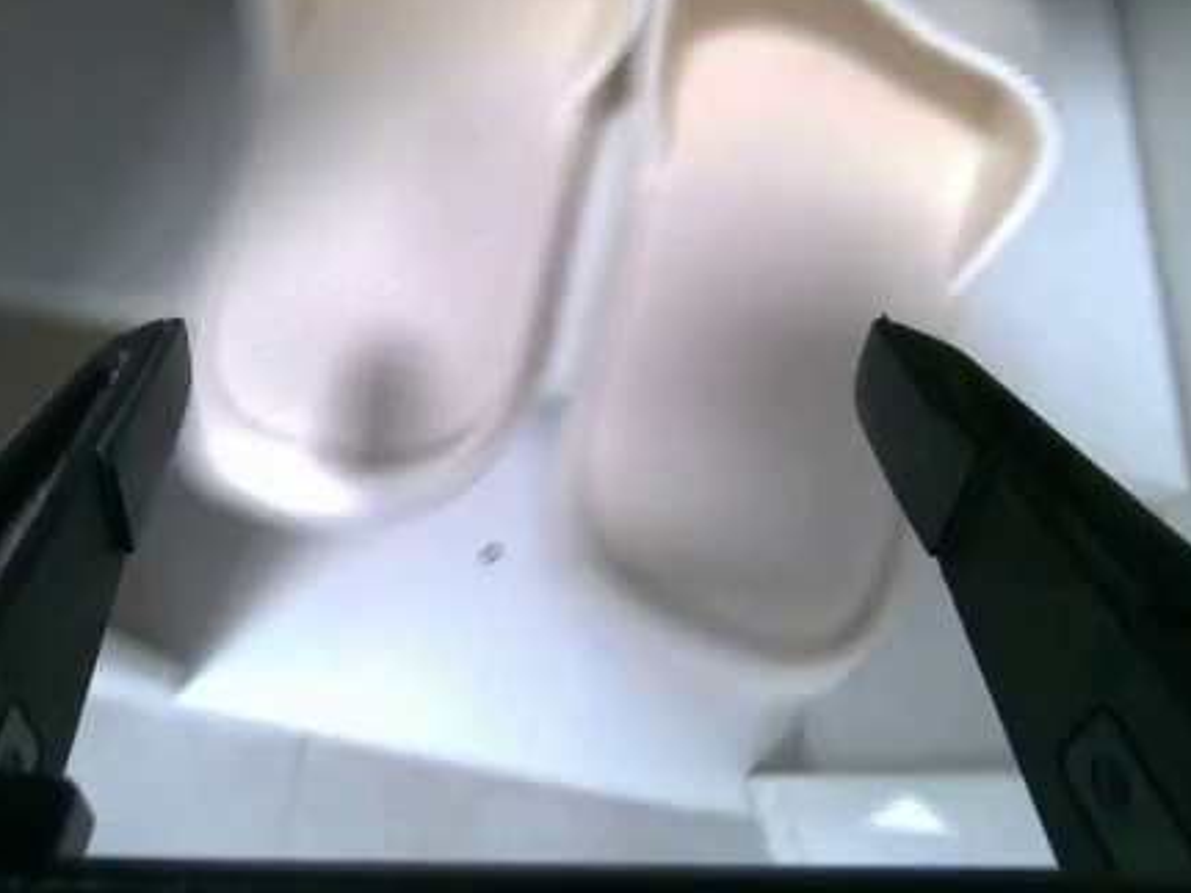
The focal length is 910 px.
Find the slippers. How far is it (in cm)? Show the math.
Pixel: (415, 203)
Endpoints: (240, 178), (568, 227)
Size in pixels = √((568 - 240)² + (227 - 178)²) = 332 px
Actual size ≈ 7.2 cm
Distance from the camera = focal length × actual size / size in pixels = 910 × 7.2 / 332 = 19.7 cm
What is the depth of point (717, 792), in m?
0.35
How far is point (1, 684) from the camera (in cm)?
7.4
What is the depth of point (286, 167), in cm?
19.6
